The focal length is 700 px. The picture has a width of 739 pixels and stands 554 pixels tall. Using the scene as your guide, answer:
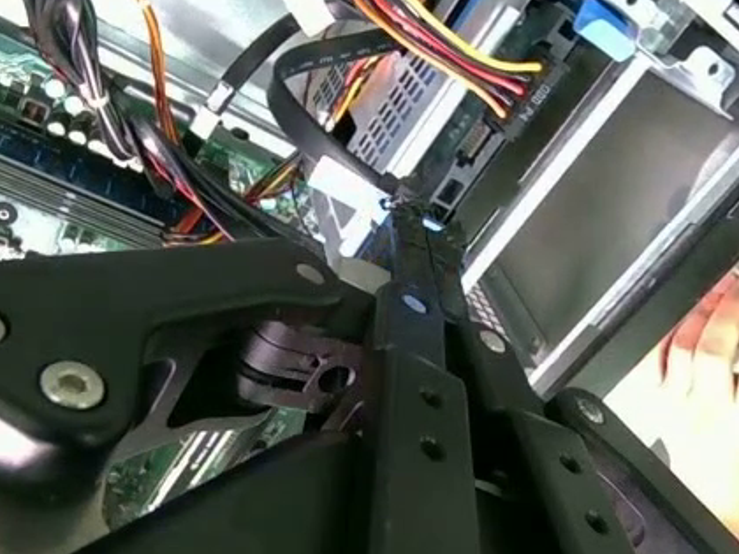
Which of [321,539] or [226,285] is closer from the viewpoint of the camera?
[321,539]

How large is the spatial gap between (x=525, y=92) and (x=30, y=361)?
0.154 m

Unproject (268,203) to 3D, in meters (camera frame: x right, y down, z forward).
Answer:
(-0.044, -0.032, 0.302)

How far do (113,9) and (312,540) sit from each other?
0.290m

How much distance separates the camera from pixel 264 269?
10.7cm

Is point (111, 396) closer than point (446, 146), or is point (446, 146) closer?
point (111, 396)

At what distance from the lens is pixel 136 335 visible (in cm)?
8.1

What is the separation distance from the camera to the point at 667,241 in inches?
8.65

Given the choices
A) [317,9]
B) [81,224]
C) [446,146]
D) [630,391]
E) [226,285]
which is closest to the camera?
[226,285]

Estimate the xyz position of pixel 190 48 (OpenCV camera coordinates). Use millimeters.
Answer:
(-81, -104, 320)

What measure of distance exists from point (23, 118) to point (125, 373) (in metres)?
0.268

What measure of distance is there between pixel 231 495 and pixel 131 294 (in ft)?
0.098

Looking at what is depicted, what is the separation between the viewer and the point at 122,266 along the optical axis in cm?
9.1

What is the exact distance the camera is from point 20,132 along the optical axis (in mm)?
298

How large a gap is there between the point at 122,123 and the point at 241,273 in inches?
7.12

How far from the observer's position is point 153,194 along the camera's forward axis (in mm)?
320

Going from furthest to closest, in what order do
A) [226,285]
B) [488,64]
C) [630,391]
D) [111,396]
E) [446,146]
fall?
[630,391] > [446,146] > [488,64] > [226,285] > [111,396]

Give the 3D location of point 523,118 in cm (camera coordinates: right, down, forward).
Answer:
(4.2, -4.3, 19.2)

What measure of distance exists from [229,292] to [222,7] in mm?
252

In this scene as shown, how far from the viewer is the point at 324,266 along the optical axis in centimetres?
12.2

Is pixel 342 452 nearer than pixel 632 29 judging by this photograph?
Yes

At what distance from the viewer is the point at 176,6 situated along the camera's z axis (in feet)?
1.014

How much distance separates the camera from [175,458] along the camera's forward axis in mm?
343
